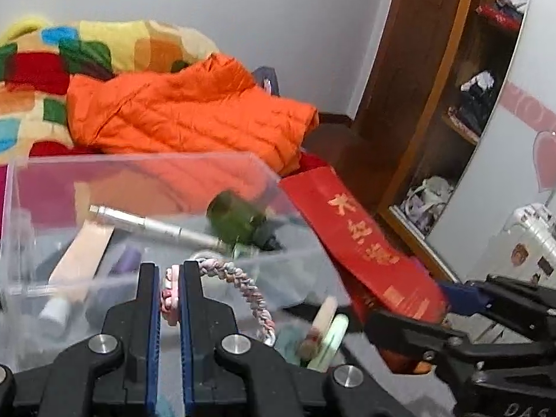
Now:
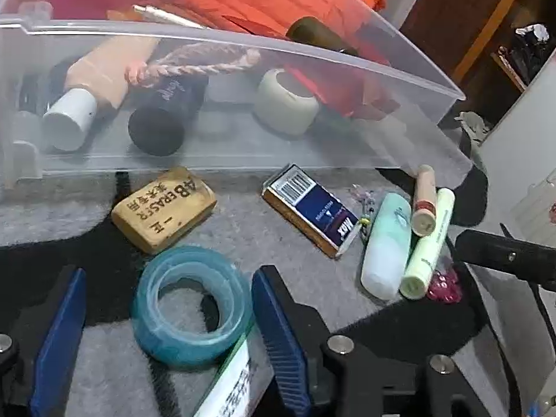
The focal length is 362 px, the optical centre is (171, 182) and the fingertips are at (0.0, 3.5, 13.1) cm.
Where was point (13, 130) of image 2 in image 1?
[21, 327]
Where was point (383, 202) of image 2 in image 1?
[280, 337]
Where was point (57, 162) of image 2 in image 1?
[50, 342]
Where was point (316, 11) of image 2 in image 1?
[234, 178]
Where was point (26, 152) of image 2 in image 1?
[31, 338]
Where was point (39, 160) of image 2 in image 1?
[39, 343]
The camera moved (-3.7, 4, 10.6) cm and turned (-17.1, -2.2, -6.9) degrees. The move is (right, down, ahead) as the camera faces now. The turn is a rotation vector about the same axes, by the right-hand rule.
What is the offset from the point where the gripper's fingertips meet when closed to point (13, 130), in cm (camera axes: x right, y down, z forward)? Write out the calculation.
In image 1: (21, 327)
Lens distortion: too large to triangulate
Depth ≈ 12.5 cm
Right of the camera ≈ -5.9 cm
Down from the camera ≈ -1.9 cm
From the fingertips = (right, down, depth) - fingertips = (-5.9, -1.9, 12.5) - (0.0, 3.5, 13.1) = (-5.9, -5.4, -0.6) cm
Would closing now pinch that exact spot? no
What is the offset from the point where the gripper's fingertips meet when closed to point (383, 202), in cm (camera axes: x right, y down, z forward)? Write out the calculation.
In image 1: (280, 337)
Lens distortion: too large to triangulate
Depth ≈ 18.1 cm
Right of the camera ≈ 12.1 cm
Down from the camera ≈ 1.1 cm
From the fingertips = (right, down, depth) - fingertips = (12.1, 1.1, 18.1) - (0.0, 3.5, 13.1) = (12.1, -2.4, 5.0) cm
Would closing now pinch that exact spot? no
